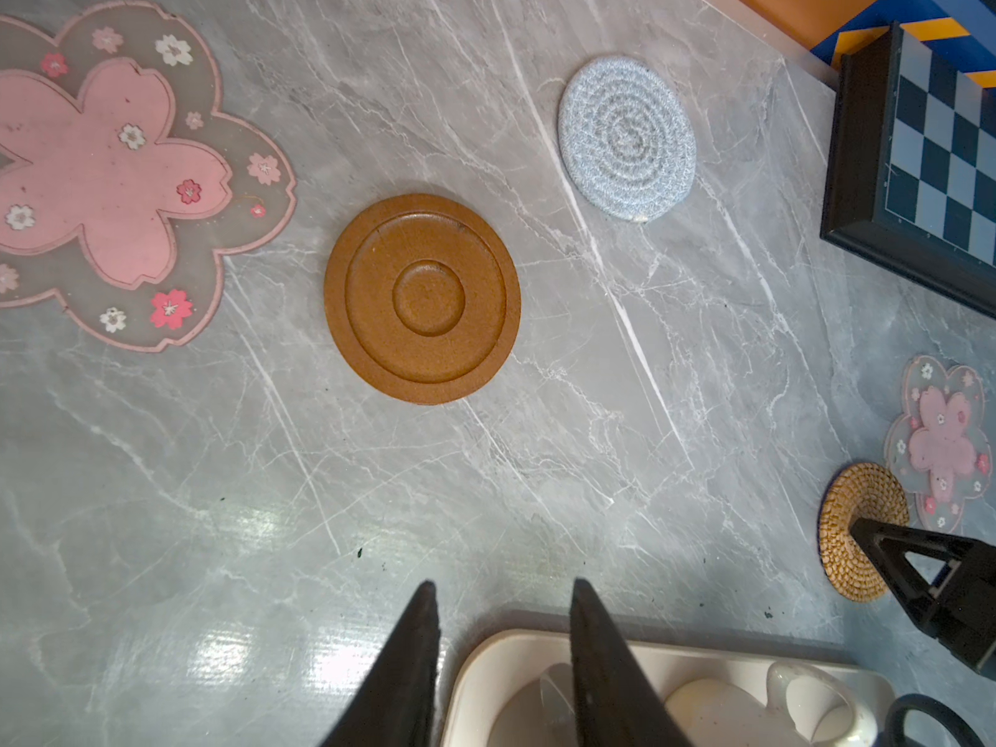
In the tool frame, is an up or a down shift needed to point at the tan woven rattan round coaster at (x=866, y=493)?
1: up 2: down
2
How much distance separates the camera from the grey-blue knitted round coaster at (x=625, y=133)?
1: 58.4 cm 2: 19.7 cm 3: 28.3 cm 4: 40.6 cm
3
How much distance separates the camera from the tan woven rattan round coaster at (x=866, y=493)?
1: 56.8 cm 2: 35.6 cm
2
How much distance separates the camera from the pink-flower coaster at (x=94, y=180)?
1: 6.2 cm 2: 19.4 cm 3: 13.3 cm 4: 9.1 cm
2
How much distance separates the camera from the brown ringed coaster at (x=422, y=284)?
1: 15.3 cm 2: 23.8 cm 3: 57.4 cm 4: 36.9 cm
2
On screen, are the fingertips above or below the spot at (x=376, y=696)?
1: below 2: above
2
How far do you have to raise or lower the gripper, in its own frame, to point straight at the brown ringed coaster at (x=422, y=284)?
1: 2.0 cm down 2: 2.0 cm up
2
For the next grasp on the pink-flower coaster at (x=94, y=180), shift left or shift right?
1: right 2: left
2
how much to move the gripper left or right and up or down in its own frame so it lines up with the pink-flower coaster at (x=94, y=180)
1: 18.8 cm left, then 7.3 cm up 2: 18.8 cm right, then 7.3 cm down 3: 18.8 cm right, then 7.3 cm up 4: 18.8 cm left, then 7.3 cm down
1
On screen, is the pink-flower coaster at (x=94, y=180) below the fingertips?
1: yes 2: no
2
